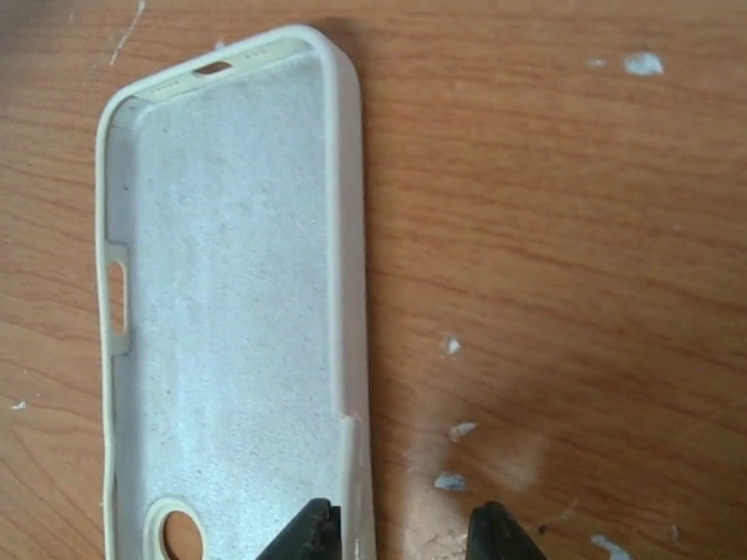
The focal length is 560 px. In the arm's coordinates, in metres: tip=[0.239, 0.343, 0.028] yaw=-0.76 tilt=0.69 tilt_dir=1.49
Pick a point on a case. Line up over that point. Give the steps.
Case: at (223, 308)
Spot straight below the gripper: (448, 498)
Error right in the image ≈ -0.056 m
Error up in the image ≈ 0.040 m
Image right, in the arm's axes = (cos(yaw), sin(yaw)) = (cos(-0.76), sin(-0.76)) = (0.725, -0.689)
Image up, in the arm's axes = (-sin(yaw), cos(yaw)) = (0.689, 0.725)
Move = error right × image right + error up × image up = -0.056 × (0.725, -0.689) + 0.040 × (0.689, 0.725) = (-0.013, 0.068) m
Goal = tip + move = (0.239, 0.343) + (-0.013, 0.068) = (0.226, 0.411) m
Length of the move = √((-0.013)² + 0.068²) = 0.069 m
Lined up before the move (within 0.02 m)? 0.069 ≥ 0.02, so no
